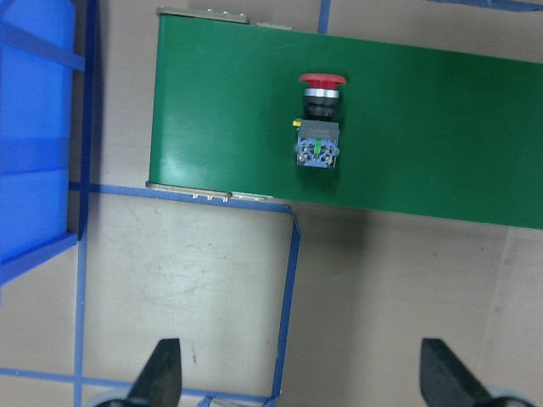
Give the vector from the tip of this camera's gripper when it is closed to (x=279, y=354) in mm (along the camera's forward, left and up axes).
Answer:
(309, 5, -121)

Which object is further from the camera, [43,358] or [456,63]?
[43,358]

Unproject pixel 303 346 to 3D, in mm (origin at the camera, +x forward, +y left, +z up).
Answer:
(468, -35, -168)

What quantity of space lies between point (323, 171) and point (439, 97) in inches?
4.83

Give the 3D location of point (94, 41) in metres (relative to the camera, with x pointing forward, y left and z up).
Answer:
(0.412, 0.188, 0.171)

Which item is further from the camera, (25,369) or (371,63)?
(25,369)

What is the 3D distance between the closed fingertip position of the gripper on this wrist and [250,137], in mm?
235

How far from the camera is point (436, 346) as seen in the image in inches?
5.35

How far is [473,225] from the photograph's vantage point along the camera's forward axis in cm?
44.4

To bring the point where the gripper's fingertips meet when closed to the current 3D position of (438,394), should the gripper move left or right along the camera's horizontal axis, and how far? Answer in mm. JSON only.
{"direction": "right", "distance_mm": 42}

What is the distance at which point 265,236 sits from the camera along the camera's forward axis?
0.45m

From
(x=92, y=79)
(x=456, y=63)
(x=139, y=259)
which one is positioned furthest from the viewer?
(x=139, y=259)

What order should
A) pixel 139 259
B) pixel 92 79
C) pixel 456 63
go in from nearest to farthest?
pixel 456 63 < pixel 92 79 < pixel 139 259

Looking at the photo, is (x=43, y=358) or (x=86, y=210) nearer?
(x=86, y=210)

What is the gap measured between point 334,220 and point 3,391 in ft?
1.49

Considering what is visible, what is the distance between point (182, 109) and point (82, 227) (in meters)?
0.20

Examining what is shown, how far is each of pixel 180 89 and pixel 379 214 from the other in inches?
9.82

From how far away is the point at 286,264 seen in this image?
452 millimetres

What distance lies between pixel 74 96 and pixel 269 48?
0.733ft

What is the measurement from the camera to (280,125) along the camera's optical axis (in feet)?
1.18

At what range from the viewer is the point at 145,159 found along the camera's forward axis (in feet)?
1.42

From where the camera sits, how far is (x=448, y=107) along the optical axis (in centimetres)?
35.6

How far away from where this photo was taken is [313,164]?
1.131ft

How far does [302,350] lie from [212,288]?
13.1cm

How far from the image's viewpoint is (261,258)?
1.479ft

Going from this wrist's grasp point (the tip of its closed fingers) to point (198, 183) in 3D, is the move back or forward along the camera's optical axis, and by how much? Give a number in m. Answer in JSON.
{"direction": "forward", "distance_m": 0.205}

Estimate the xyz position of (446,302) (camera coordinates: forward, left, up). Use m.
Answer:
(0.459, -0.202, -0.114)
